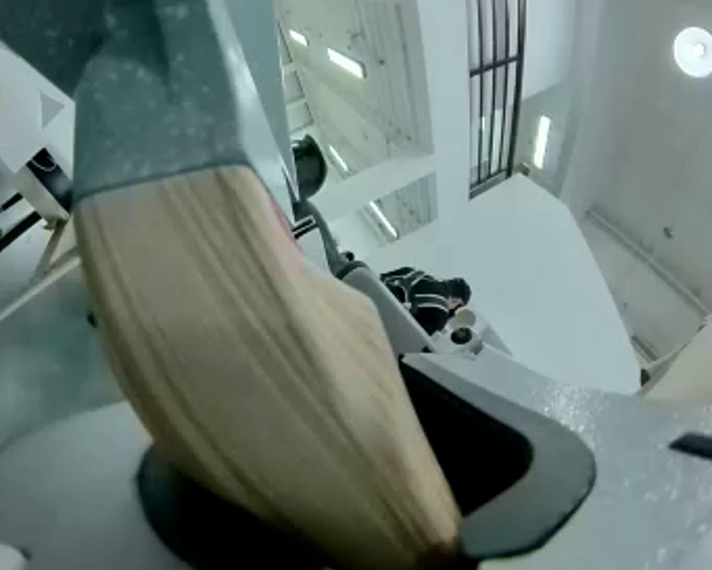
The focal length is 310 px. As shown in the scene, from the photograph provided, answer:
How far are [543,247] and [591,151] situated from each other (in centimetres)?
179.8

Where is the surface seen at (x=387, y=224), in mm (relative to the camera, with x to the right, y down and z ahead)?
(401, -767, 3963)

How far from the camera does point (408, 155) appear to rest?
281.7 centimetres

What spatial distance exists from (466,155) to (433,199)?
0.588 m

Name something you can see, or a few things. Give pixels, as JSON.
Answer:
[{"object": "handle", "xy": [255, 366]}]

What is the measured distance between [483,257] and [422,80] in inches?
73.86

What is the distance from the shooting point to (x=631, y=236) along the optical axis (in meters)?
3.593

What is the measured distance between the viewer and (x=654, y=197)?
2.972 m

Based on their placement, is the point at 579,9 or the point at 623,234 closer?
the point at 579,9

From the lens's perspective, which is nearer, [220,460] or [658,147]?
[220,460]

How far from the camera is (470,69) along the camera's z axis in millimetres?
2296

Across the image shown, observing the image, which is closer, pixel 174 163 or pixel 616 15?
pixel 174 163

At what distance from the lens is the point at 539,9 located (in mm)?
2021

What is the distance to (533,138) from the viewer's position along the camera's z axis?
11.246 ft

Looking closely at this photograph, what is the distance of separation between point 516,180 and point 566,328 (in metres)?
1.832

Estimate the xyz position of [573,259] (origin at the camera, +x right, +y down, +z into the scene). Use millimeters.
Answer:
(2314, -173, 2976)

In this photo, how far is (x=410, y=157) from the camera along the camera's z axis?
2.813 metres

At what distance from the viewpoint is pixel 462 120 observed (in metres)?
2.520
